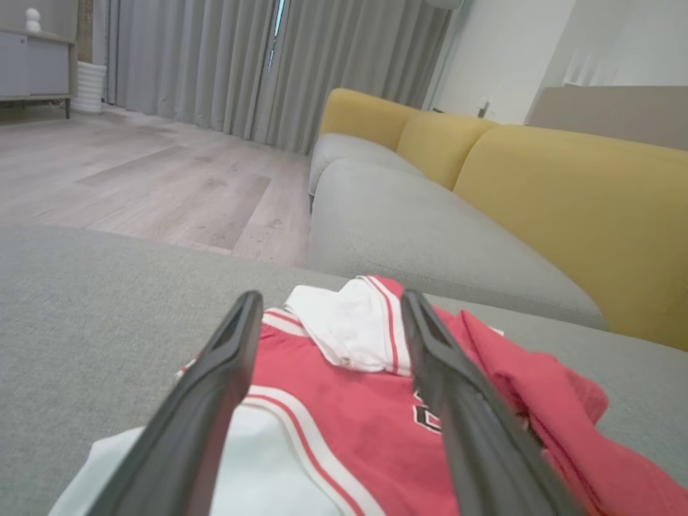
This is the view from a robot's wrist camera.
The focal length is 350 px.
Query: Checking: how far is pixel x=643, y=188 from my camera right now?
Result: Around 29.8in.
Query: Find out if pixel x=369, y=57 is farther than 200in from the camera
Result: No
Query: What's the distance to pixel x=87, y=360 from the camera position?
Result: Close to 8.0in.
